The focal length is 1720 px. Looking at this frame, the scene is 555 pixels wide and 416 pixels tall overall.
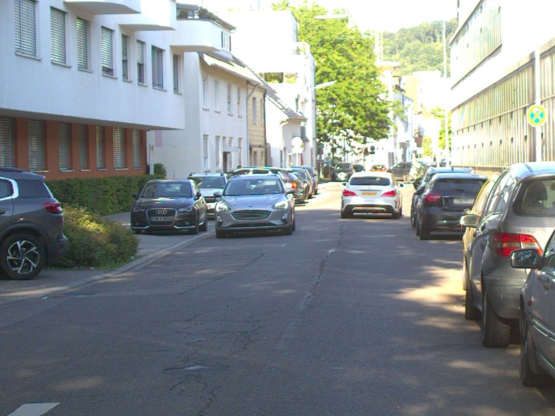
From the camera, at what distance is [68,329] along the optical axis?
54.8 ft

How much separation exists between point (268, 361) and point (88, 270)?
14575 mm

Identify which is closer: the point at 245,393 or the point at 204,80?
the point at 245,393

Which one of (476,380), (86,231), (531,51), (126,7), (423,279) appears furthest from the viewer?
(531,51)

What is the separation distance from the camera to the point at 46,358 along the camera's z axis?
14.0 metres

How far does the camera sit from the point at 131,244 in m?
30.7

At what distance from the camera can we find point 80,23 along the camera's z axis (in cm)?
4948

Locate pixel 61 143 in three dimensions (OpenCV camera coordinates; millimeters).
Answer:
(-6657, -1964, 53061)

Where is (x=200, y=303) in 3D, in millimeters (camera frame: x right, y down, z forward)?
(-878, 1081, 19665)

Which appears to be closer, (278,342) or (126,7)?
(278,342)

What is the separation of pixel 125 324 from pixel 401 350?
3897mm

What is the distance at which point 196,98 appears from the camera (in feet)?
229

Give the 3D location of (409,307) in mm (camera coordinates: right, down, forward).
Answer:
(1430, 1073, 18669)

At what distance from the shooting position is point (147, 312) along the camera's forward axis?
18423 millimetres

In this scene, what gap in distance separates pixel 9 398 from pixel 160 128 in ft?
191

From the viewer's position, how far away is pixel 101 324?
1723 cm

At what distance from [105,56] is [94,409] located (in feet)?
138

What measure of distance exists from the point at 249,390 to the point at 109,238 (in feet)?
60.7

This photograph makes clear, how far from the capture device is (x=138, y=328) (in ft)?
54.0

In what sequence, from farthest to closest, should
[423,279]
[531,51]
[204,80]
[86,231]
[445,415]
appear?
1. [204,80]
2. [531,51]
3. [86,231]
4. [423,279]
5. [445,415]

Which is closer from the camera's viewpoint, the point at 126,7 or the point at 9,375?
the point at 9,375

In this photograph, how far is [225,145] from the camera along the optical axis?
78526 millimetres

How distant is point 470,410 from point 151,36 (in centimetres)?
5000
